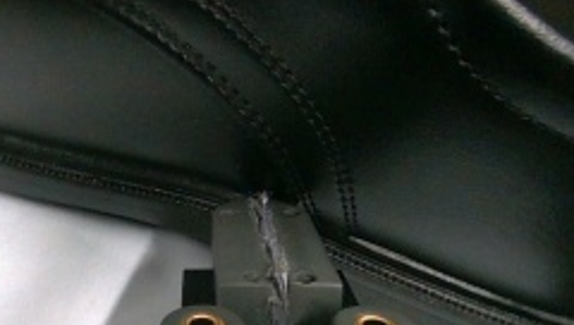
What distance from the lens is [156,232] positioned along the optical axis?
14.4 centimetres

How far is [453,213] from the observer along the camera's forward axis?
0.100 meters

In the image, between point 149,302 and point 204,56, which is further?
point 149,302

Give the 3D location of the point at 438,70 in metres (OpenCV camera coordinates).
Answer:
(0.023, -0.014, 0.085)

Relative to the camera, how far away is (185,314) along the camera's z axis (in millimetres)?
72

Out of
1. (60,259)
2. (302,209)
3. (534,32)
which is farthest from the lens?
(60,259)

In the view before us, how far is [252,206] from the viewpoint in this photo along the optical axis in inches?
4.15

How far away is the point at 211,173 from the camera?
0.359ft

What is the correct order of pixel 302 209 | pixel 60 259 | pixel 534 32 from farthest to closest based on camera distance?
pixel 60 259 > pixel 302 209 > pixel 534 32

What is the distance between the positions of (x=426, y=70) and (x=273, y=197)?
0.132ft

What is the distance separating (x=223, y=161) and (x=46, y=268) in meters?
0.064

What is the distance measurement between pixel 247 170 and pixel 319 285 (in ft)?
0.108

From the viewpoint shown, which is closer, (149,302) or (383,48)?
(383,48)

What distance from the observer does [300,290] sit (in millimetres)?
79

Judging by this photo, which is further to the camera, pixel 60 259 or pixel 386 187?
pixel 60 259

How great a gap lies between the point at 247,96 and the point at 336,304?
1.49 inches

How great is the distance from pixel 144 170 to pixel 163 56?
30mm

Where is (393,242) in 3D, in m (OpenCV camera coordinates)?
(0.022, 0.017, 0.112)

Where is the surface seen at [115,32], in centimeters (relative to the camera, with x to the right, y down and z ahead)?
(-3.6, -2.7, 10.8)

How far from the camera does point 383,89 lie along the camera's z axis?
97 mm

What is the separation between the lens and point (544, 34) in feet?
0.264

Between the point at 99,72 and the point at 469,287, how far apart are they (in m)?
0.095

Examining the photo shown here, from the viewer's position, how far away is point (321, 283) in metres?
0.080
